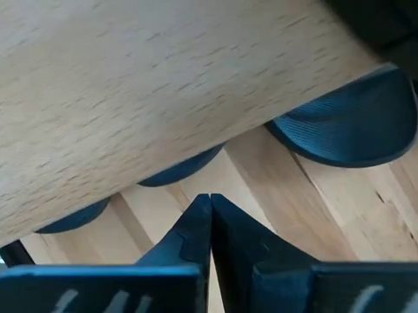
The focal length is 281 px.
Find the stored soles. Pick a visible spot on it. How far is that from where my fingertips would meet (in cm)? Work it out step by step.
Where the fingertips would meet: pixel (212, 204), depth ≈ 10.9 cm
Stored soles: pixel (346, 122), depth ≈ 19.1 cm
Forward = object depth - fingertip depth = 19.1 - 10.9 = 8.2 cm
Right of the fingertips ≈ 10.0 cm
Down from the fingertips ≈ -4.2 cm
Distance = √(forward² + right² + down²) = √(8.2² + 10.0² + (-4.2)²) = 13.6 cm
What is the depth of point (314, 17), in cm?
7.1
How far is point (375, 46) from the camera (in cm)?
7.2
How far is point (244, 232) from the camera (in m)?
0.072
